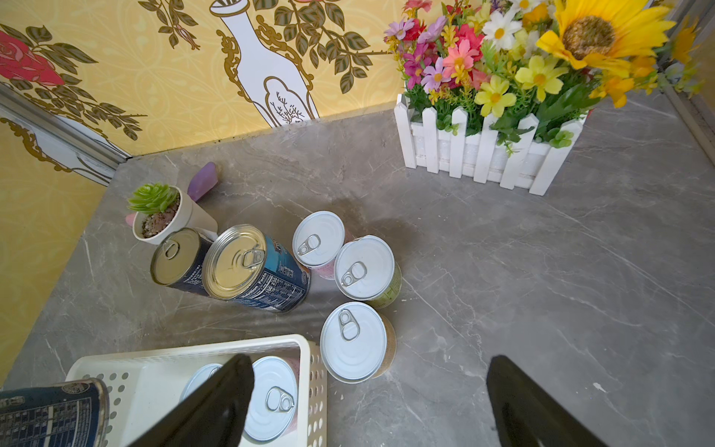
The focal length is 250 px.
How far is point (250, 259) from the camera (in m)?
0.295
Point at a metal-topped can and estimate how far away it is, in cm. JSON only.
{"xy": [368, 275], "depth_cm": 30.0}
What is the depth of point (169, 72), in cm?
47.7
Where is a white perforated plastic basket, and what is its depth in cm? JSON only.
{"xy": [145, 377], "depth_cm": 38.3}
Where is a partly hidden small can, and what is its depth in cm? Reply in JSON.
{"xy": [358, 340], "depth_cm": 27.3}
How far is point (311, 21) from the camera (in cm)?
40.2
